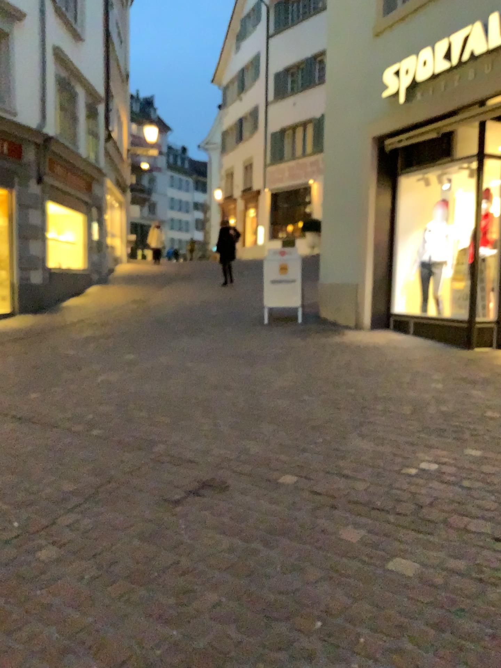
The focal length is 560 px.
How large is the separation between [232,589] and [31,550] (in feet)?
3.11

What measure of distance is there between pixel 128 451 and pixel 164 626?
1669 millimetres

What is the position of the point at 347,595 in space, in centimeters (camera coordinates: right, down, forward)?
(33, 92, 193)

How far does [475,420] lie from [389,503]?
1.35m

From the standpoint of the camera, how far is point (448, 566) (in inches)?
80.7

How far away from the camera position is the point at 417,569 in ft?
6.71

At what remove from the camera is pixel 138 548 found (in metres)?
2.32

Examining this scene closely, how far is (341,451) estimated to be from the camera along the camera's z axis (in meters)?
3.19

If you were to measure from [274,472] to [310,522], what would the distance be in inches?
22.1

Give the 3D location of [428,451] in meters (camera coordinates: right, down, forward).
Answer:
(0.99, 0.69, 3.13)

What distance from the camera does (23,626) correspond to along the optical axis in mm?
1918

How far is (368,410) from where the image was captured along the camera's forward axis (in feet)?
12.9

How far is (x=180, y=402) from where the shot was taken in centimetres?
437

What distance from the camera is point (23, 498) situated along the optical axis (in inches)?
114

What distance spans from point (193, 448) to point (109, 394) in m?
1.56

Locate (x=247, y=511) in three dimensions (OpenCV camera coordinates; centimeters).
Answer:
(-1, 84, 256)

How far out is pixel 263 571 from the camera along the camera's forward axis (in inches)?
82.4
